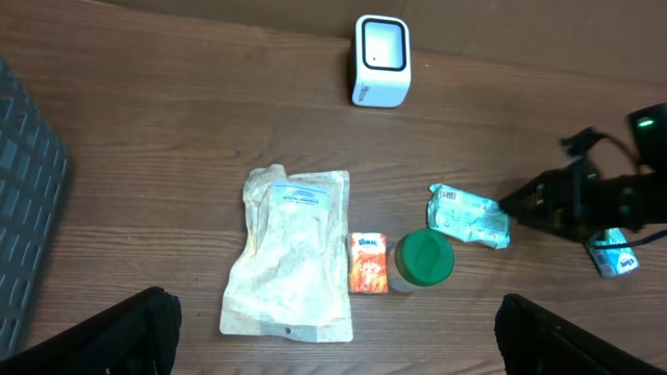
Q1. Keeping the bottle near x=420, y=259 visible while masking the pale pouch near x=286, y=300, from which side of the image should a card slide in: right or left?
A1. Left

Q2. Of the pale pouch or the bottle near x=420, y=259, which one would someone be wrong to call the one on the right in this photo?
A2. The pale pouch

